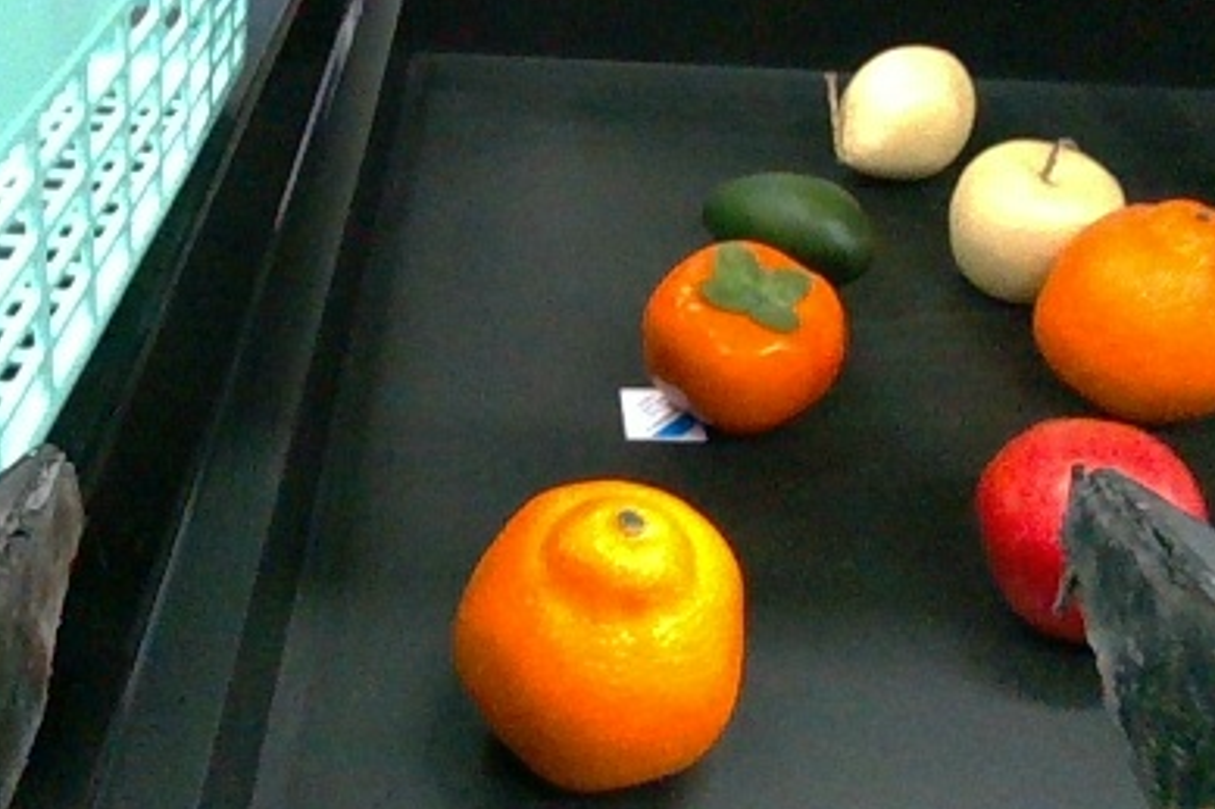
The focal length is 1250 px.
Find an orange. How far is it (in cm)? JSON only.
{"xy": [601, 626], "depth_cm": 38.8}
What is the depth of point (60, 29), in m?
0.287
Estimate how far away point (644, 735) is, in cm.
38.6
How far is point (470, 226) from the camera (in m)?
0.732
